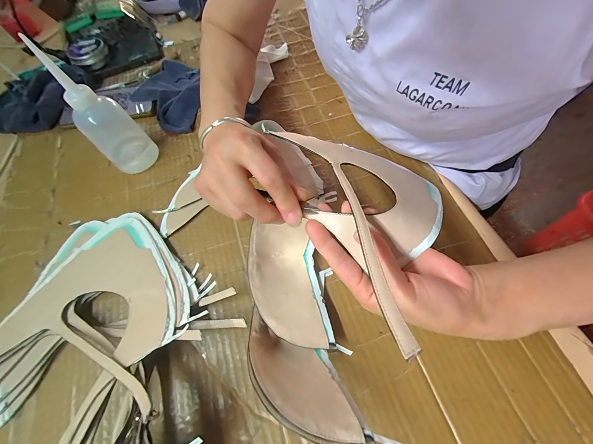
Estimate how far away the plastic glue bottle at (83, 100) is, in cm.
32.1
